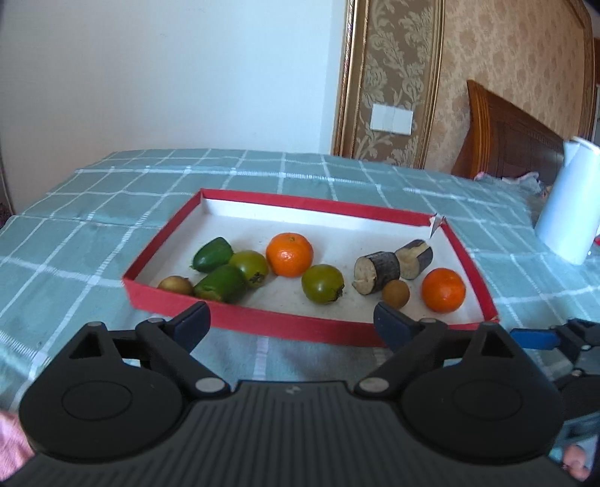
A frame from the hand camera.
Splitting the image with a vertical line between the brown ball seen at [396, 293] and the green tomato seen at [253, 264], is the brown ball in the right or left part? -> Right
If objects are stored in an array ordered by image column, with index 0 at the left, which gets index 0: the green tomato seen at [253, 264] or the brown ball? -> The green tomato
